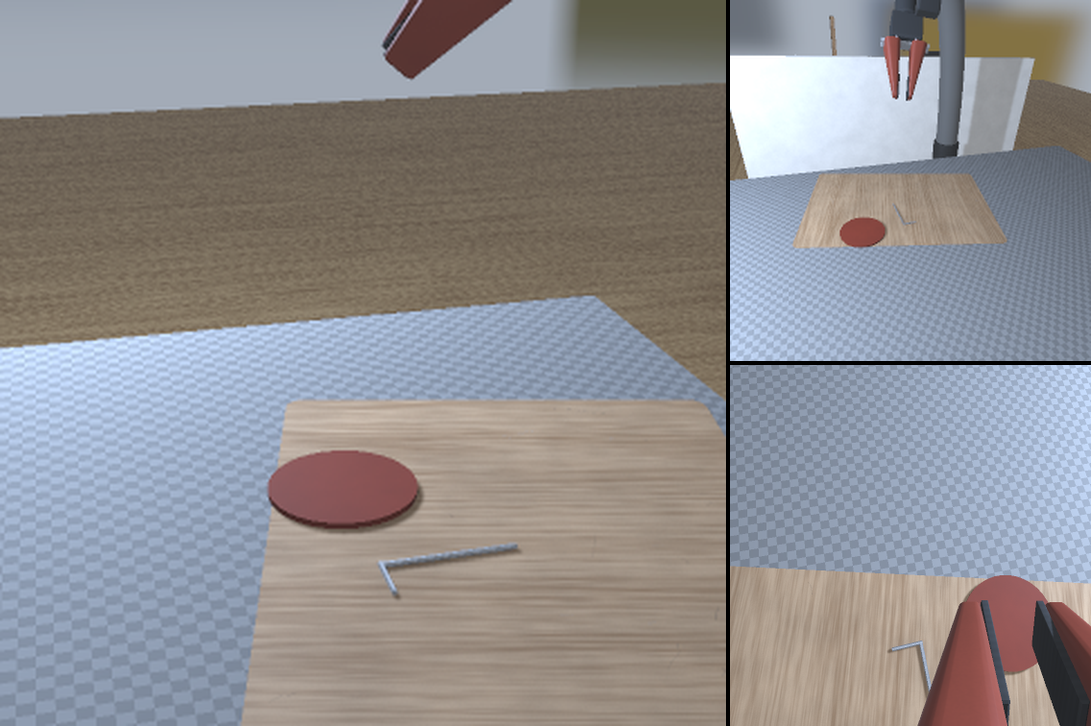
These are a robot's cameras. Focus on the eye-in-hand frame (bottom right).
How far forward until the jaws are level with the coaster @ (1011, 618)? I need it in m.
Roughly 0.229 metres ahead of the tips.
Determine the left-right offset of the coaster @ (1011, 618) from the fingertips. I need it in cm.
About 5.0 centimetres to the right.
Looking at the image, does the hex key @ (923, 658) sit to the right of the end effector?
no
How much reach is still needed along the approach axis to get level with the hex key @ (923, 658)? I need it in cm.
The hex key @ (923, 658) is 19.9 centimetres ahead.
